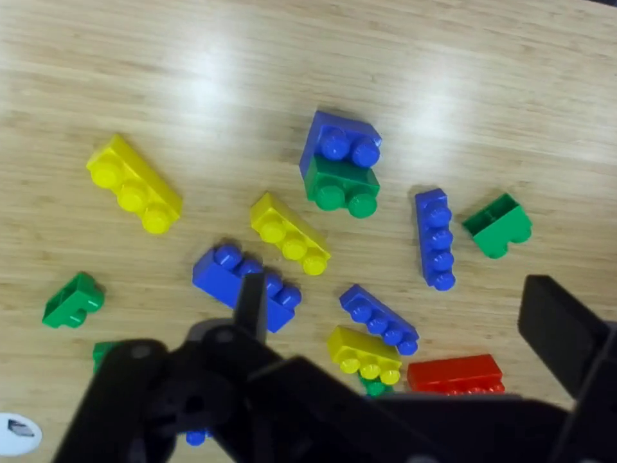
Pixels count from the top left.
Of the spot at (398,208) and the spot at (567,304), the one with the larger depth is the spot at (398,208).
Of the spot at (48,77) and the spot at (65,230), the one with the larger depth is the spot at (65,230).
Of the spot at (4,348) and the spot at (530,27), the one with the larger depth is the spot at (4,348).
